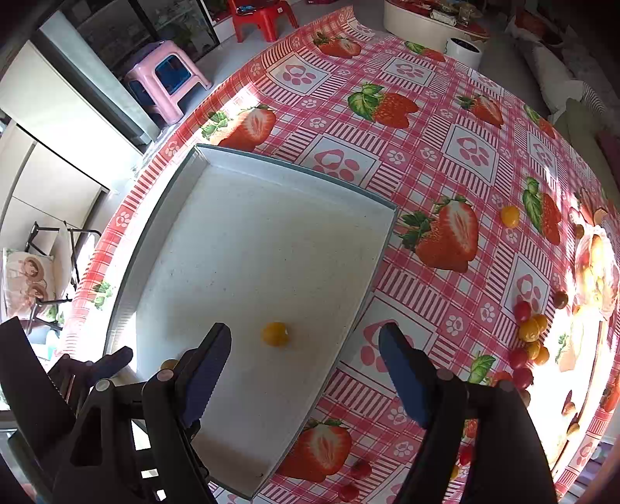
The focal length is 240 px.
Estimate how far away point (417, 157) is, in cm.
21.7
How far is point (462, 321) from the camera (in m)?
0.178
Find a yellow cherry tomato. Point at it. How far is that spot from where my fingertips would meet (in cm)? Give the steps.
Where the fingertips would meet: pixel (306, 330), depth ≈ 12.9 cm
Yellow cherry tomato: pixel (274, 335), depth ≈ 17.9 cm
Forward = object depth − fingertip depth = 17.9 − 12.9 = 5.0 cm
Right of the fingertips ≈ -2.4 cm
Down from the fingertips ≈ 1.8 cm
Distance = √(forward² + right² + down²) = √(5.0² + (-2.4)² + 1.8²) = 5.8 cm
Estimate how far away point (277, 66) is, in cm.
24.7
